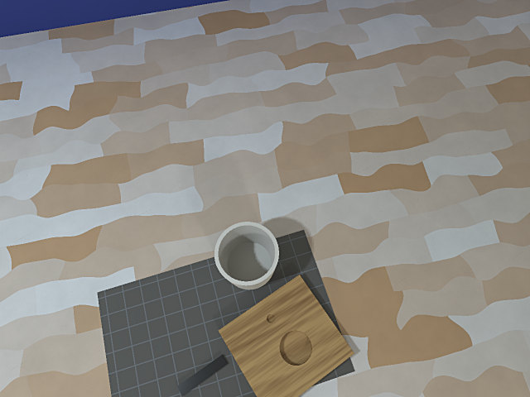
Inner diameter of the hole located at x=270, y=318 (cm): 1.2
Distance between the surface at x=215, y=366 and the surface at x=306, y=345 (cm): 12.4
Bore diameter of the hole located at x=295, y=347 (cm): 4.3
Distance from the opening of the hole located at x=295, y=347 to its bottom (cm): 1.0
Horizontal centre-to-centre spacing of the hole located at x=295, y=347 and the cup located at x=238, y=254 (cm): 12.9
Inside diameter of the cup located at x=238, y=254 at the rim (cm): 7.2
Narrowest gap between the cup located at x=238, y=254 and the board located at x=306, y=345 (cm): 1.6
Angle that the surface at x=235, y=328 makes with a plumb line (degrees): 90
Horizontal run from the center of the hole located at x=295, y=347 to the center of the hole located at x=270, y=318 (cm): 4.9
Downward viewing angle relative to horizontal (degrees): 69
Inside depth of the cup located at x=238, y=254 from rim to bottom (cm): 7.4
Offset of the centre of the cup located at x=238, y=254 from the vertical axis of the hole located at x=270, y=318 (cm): 8.2
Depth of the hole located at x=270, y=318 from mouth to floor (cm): 0.4
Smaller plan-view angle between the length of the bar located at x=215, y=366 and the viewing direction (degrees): 58
